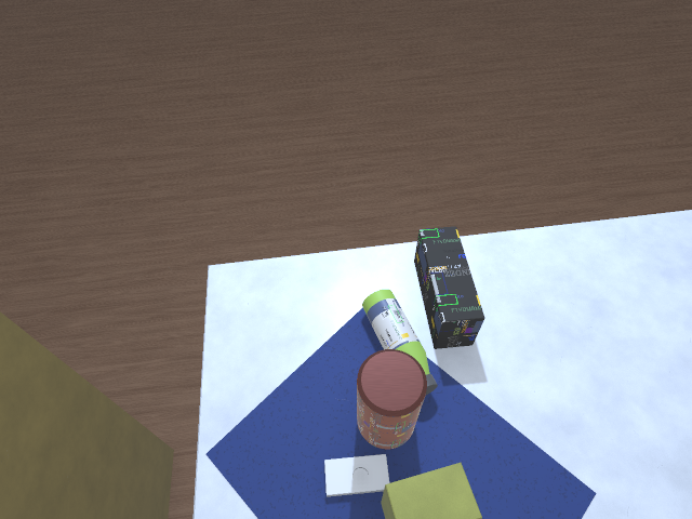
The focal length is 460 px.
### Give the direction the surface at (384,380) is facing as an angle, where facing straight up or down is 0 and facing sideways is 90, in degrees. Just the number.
0

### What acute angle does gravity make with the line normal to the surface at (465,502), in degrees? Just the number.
0

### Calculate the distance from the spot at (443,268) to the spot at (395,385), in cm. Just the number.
18.9

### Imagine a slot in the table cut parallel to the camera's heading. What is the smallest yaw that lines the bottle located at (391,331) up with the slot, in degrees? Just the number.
21

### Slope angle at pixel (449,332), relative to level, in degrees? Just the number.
90

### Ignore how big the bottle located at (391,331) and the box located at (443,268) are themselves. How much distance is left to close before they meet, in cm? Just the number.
2.0

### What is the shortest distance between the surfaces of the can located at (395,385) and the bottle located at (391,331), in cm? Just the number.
0.5

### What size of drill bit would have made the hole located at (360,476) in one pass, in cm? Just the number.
1.7

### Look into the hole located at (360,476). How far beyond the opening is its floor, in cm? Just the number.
0.4

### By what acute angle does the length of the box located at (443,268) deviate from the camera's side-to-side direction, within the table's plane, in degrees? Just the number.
85

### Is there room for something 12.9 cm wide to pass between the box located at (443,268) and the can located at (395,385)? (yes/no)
No

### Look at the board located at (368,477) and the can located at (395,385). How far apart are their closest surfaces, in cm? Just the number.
0.6

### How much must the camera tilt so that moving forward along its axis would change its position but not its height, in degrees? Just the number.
54

